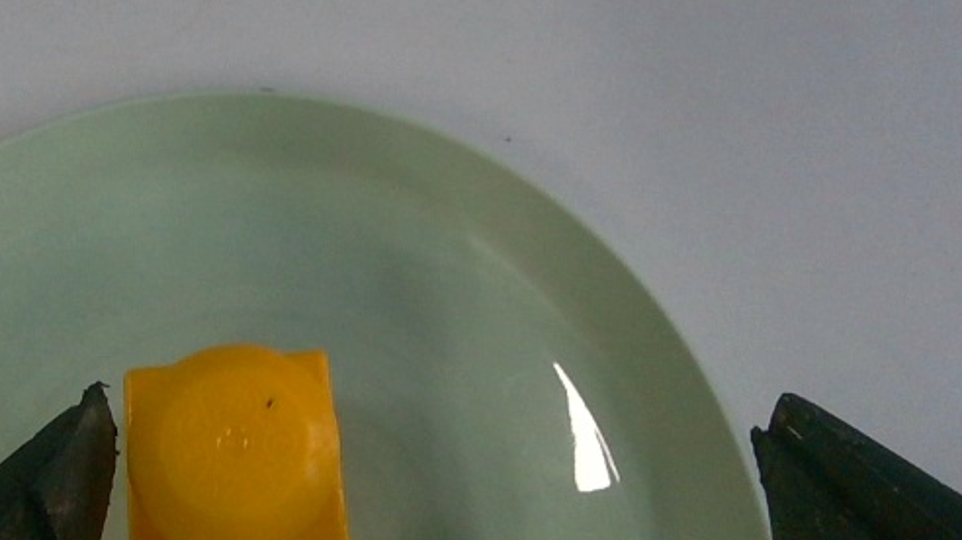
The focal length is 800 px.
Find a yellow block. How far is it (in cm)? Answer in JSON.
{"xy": [239, 537], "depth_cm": 9.2}
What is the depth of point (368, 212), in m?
0.167
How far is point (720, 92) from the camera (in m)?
0.212
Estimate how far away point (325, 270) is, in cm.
16.2
